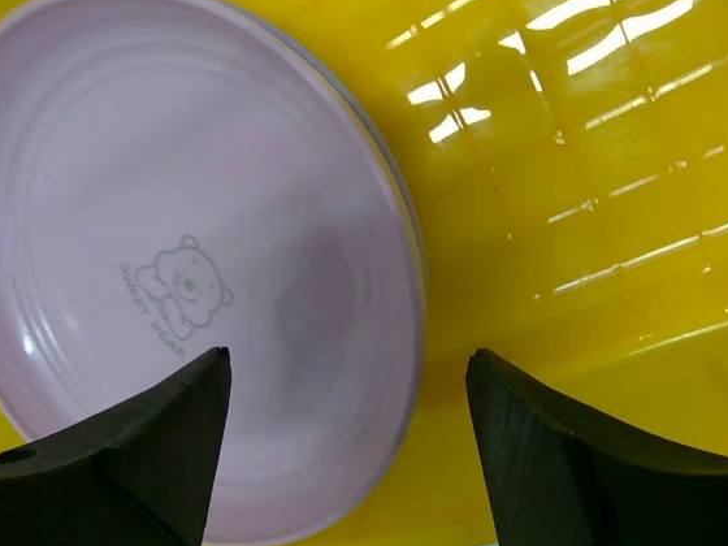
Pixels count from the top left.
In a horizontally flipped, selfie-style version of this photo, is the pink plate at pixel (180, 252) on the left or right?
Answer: Right
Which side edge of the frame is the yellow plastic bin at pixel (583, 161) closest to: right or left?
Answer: Right
